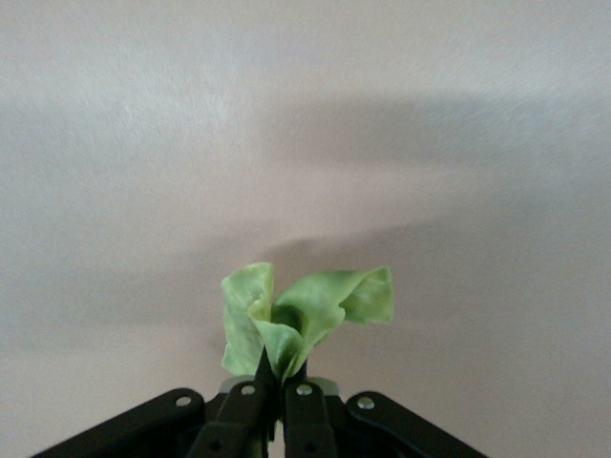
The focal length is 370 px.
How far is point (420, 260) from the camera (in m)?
0.214
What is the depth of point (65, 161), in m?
0.193
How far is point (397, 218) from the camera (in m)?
0.206
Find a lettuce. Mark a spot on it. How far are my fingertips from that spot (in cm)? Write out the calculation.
Where the fingertips would meet: at (285, 372), depth ≈ 16.4 cm
Lettuce: at (265, 326), depth ≈ 13.1 cm
Ahead = object depth − fingertip depth = 13.1 − 16.4 = -3.3 cm
Right of the fingertips ≈ -0.5 cm
Down from the fingertips ≈ -2.9 cm
Straight-line distance = √(ahead² + right² + down²) = √((-3.3)² + (-0.5)² + (-2.9)²) = 4.4 cm
